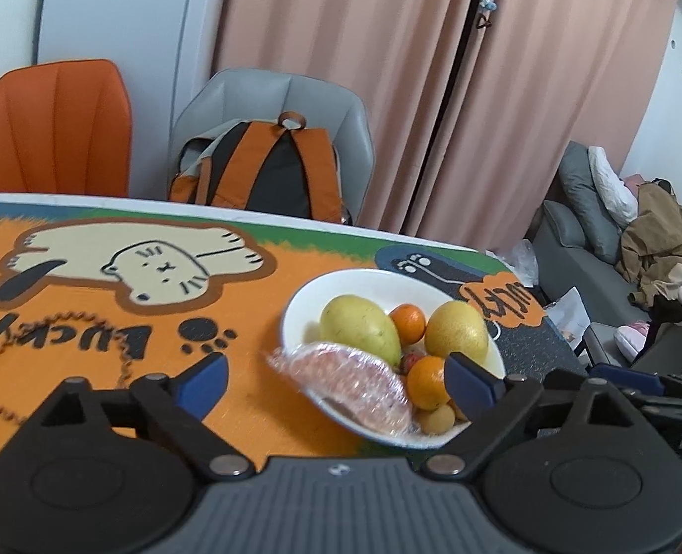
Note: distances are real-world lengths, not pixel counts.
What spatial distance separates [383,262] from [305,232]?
4.52 inches

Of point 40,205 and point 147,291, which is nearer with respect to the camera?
point 147,291

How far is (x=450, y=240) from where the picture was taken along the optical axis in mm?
1919

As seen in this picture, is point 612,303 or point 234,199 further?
point 612,303

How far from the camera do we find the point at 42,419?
2.48 inches

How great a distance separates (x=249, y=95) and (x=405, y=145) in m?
0.933

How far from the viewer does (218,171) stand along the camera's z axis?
26.76 inches

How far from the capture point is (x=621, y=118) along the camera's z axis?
165.8cm

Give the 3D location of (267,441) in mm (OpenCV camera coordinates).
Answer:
(-53, 120, 248)

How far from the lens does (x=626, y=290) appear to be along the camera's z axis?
1.460 meters

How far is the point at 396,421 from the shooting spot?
24.7 cm

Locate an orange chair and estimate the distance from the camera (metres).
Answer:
(51,127), 0.699 metres

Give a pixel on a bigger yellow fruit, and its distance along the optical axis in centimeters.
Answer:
(456,333), 30.6 centimeters

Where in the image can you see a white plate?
(327,293)

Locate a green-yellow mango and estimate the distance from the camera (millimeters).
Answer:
(359, 330), 281 millimeters

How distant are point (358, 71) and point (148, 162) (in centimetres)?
89.9

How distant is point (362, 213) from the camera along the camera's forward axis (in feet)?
5.734

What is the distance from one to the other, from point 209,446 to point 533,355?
0.432 m

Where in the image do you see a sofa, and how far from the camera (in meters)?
(605, 246), 1.629 meters

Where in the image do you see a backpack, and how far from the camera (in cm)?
[262, 172], 70.6 cm

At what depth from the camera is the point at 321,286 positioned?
1.143 ft

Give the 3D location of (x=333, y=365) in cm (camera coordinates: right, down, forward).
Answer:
(-0.5, 6.1, 24.8)
